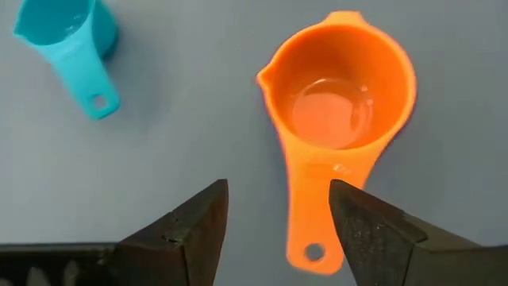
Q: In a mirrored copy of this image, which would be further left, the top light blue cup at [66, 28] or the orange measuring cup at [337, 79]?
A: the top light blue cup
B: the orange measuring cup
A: B
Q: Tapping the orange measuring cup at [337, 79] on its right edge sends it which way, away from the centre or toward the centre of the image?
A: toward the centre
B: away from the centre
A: A
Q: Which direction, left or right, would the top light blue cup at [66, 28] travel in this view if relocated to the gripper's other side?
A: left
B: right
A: B
